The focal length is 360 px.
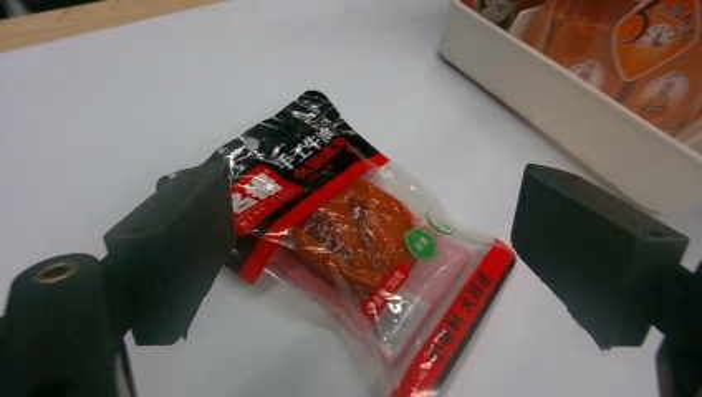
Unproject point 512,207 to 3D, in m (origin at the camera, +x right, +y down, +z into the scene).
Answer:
(0.100, 0.005, 0.223)

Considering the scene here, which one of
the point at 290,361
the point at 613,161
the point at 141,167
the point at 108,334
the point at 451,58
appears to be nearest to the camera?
the point at 108,334

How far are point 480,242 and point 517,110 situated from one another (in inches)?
5.07

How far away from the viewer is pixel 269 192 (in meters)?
0.183

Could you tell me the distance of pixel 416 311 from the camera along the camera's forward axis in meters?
0.158

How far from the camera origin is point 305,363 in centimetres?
15.1

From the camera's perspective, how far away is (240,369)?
0.145m

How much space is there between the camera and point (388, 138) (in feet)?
0.789

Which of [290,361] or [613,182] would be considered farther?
[613,182]

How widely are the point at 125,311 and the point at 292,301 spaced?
0.341 feet

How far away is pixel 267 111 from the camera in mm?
236

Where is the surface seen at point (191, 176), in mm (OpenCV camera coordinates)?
(-39, -6, 88)

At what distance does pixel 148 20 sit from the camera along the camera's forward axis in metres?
0.273

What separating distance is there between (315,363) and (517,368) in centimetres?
9.3

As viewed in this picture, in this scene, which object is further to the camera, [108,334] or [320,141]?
[320,141]

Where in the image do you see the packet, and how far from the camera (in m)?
(356,248), 0.164 m

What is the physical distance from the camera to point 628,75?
24.8 cm

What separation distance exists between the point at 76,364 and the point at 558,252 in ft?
0.306
